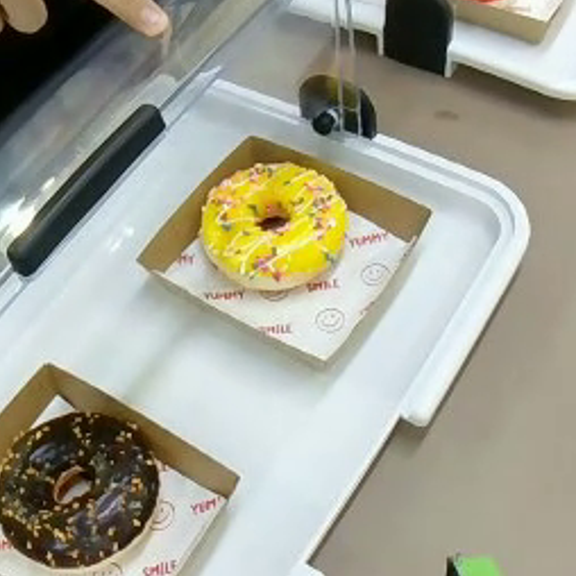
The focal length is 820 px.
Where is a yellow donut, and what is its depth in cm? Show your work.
Position in the image: (273, 223)
Edge pixels: (202, 227), (345, 227)
Size in pixels = 345 - 202 = 143 px
Real size ≈ 9.0 cm
Distance from the camera = focal length × real size / size in pixels = 820 × 9.0 / 143 = 51.6 cm
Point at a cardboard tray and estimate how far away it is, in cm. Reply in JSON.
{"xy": [388, 207], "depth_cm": 51.8}
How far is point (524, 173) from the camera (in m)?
0.54
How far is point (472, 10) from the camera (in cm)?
60.0
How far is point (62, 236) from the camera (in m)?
0.33
